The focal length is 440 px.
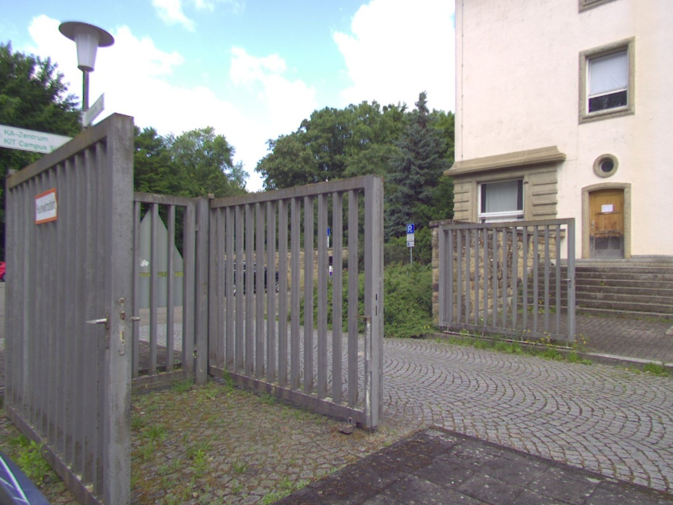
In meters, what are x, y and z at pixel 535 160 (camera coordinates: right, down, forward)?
(6.60, -2.98, 14.37)

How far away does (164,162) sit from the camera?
2176 inches

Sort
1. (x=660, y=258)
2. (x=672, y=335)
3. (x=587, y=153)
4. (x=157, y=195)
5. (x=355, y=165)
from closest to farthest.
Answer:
(x=672, y=335), (x=660, y=258), (x=587, y=153), (x=355, y=165), (x=157, y=195)

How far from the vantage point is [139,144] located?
7.80ft

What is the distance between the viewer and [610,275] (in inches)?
441

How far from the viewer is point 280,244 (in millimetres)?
4598

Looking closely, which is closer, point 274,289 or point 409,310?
point 274,289

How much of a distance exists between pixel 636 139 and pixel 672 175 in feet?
4.67

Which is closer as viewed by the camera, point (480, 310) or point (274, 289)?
point (274, 289)

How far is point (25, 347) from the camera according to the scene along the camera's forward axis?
807 cm

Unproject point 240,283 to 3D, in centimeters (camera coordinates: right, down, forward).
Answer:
(-109, 35, 513)

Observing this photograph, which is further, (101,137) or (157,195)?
(157,195)

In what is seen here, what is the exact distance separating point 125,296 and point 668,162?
2259 centimetres

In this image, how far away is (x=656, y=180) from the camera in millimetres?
12227

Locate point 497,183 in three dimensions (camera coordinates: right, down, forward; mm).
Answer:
(6039, -2498, 16268)

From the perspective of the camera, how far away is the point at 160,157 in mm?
54288

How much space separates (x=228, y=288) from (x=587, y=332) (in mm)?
7166

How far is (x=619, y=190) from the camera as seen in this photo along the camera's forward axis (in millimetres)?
13024

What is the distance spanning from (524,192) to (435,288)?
20.0ft

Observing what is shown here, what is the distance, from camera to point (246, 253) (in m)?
5.00

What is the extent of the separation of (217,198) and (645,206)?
1254 cm

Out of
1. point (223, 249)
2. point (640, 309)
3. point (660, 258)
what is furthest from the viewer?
point (660, 258)

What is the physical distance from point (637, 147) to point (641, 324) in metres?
6.11
